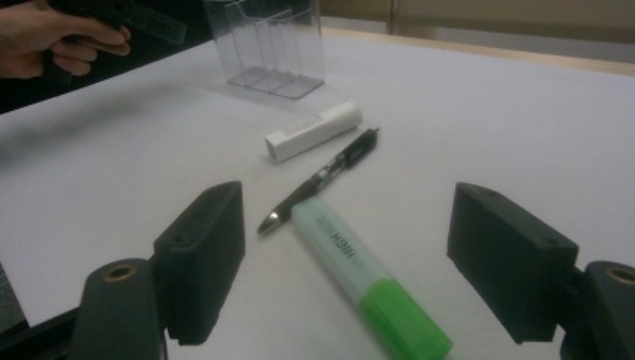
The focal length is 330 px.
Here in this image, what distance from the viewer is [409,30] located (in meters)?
1.606

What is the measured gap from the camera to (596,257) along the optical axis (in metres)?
0.180

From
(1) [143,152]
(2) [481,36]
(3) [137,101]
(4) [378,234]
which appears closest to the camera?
(4) [378,234]

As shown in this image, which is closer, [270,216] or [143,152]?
[270,216]

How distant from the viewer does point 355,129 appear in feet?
1.017

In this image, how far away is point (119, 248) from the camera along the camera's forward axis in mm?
222

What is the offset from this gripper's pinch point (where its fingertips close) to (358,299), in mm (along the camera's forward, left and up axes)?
(54, -13, -54)

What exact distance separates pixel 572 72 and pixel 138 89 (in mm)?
532

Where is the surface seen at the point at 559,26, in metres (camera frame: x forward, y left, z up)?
(1.287, -0.966, 0.612)

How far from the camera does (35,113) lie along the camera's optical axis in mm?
412

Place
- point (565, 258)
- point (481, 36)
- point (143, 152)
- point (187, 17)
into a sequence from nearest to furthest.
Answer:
point (565, 258), point (143, 152), point (187, 17), point (481, 36)

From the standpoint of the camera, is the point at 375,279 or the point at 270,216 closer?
the point at 375,279

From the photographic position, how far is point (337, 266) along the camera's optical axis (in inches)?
7.17

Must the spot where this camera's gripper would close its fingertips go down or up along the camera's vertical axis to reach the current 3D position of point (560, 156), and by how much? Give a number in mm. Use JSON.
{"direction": "up", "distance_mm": 24}

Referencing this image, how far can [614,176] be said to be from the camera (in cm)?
22.8

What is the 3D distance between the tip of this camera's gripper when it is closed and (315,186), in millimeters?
128

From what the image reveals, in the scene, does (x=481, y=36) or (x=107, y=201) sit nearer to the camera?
(x=107, y=201)

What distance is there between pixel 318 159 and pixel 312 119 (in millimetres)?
39

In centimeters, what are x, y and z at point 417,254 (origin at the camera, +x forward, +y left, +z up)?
(19.4, -6.0, -4.4)

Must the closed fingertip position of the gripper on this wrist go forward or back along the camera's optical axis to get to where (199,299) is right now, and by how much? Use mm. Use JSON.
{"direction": "back", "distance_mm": 43}

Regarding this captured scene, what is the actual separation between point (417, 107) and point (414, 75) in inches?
3.19

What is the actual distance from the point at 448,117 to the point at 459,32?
143.2 cm

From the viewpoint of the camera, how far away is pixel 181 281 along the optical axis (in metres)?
0.068

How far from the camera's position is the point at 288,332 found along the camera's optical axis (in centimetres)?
16.6

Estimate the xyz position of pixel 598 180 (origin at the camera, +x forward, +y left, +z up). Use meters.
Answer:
(0.226, -0.197, -0.001)

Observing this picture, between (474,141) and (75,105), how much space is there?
47.4 centimetres

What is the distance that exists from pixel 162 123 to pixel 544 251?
1.225 feet
